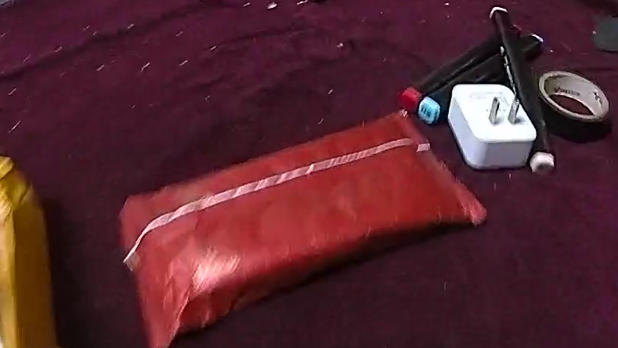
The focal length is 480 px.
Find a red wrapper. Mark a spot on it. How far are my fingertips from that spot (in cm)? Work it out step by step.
Where the fingertips would meet: pixel (256, 346), depth ~ 13.1 cm
Red wrapper: pixel (211, 244), depth ~ 21.1 cm
Ahead = object depth - fingertip depth = 21.1 - 13.1 = 8.0 cm
Right of the fingertips ~ -2.0 cm
Down from the fingertips ~ -2.5 cm
Distance = sqrt(ahead**2 + right**2 + down**2) = sqrt(8.0**2 + (-2.0)**2 + (-2.5)**2) = 8.6 cm
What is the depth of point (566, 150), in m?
0.245
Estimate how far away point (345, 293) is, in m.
0.210
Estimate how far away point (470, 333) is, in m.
0.187
